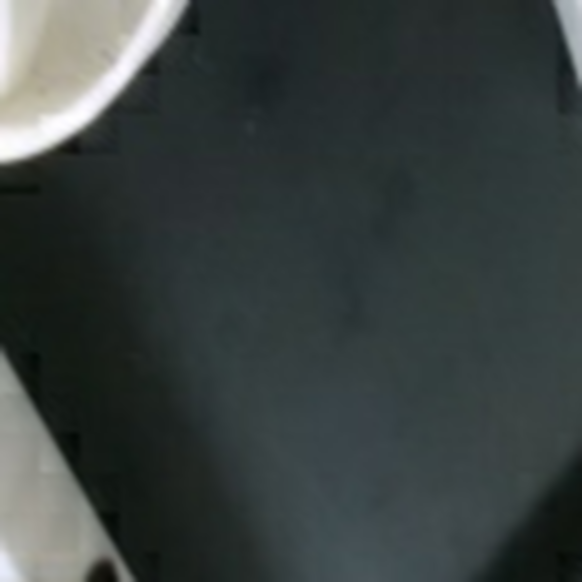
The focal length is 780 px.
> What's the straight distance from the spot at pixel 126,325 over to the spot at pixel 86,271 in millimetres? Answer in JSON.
{"value_mm": 12}
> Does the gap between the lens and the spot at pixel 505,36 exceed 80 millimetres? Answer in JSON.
{"value": true}
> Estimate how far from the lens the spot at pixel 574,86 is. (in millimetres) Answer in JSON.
{"value_mm": 184}
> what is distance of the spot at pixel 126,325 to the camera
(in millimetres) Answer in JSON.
{"value_mm": 208}
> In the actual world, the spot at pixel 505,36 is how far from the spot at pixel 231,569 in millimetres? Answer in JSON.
{"value_mm": 108}
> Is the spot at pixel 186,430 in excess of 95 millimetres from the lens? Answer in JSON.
{"value": true}
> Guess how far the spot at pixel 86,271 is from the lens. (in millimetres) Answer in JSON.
{"value_mm": 206}
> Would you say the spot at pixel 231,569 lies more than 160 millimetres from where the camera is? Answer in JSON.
{"value": true}
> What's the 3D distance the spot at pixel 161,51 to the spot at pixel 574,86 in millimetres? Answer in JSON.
{"value_mm": 100}
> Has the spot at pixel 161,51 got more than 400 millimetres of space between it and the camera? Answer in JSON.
{"value": false}
